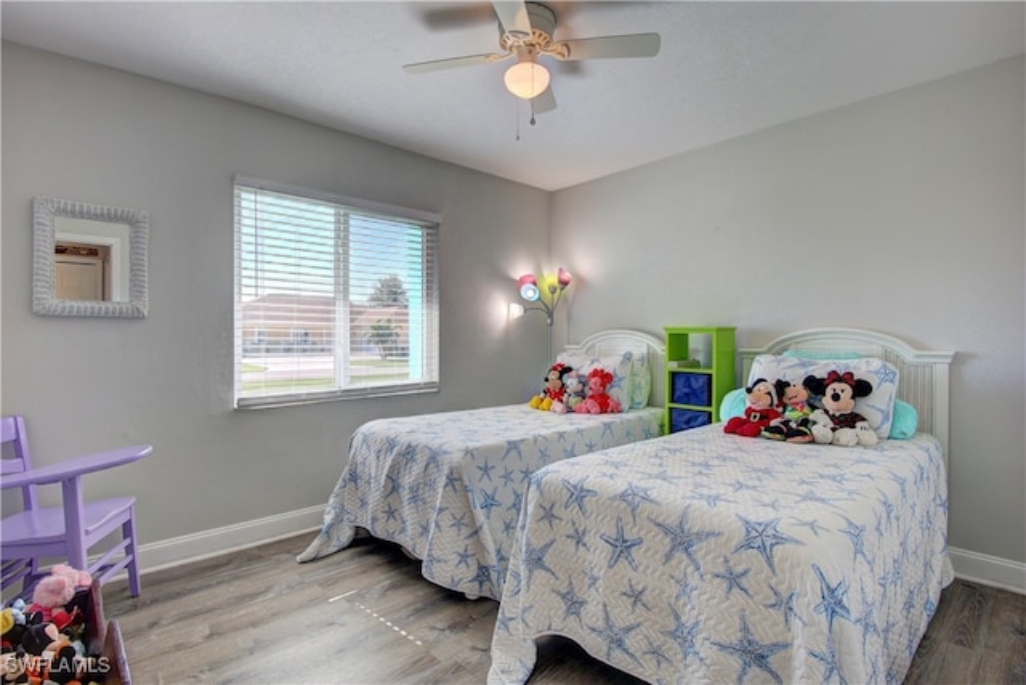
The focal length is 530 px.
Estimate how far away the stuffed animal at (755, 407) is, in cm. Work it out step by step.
Edges: (768, 380), (735, 435)
Physical size ≈ 32.3 cm
Size in the image = √((768 - 735)² + (435 - 380)²) = 64 px
Distance from the camera = focal length × physical size / size in the image = 530 × 32.3 / 64 = 267.5 cm
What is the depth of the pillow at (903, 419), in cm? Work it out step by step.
Edges: (904, 400), (897, 440)
Physical size ≈ 18.6 cm
Size in the image = √((904 - 897)² + (440 - 400)²) = 41 px
Distance from the camera = focal length × physical size / size in the image = 530 × 18.6 / 41 = 240.4 cm
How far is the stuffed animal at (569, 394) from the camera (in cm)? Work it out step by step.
Edges: (576, 370), (556, 413)
Physical size ≈ 30.8 cm
Size in the image = √((576 - 556)² + (413 - 370)²) = 47 px
Distance from the camera = focal length × physical size / size in the image = 530 × 30.8 / 47 = 347.3 cm
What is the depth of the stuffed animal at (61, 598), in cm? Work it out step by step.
Edges: (71, 566), (46, 622)
Physical size ≈ 13.1 cm
Size in the image = √((71 - 46)² + (622 - 566)²) = 61 px
Distance from the camera = focal length × physical size / size in the image = 530 × 13.1 / 61 = 113.8 cm
